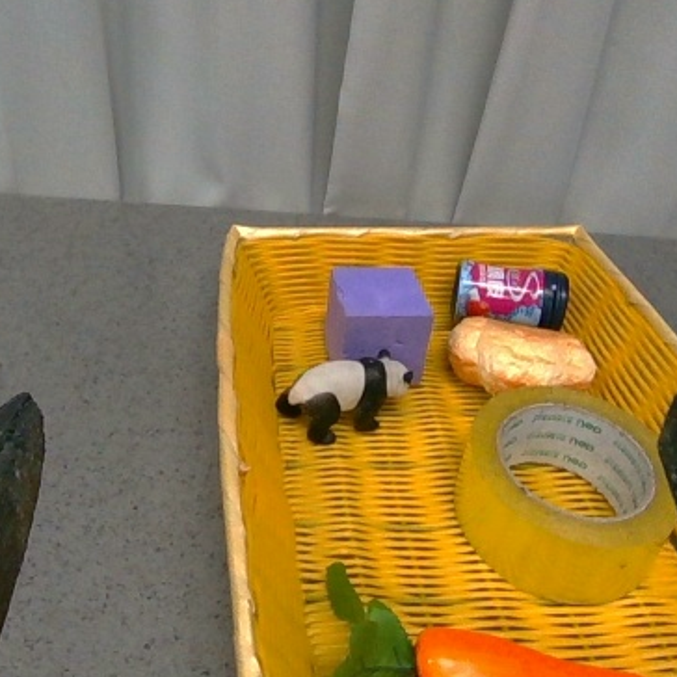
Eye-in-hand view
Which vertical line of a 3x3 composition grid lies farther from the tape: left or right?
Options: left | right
left
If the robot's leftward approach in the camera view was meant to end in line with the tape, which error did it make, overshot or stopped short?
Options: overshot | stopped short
overshot
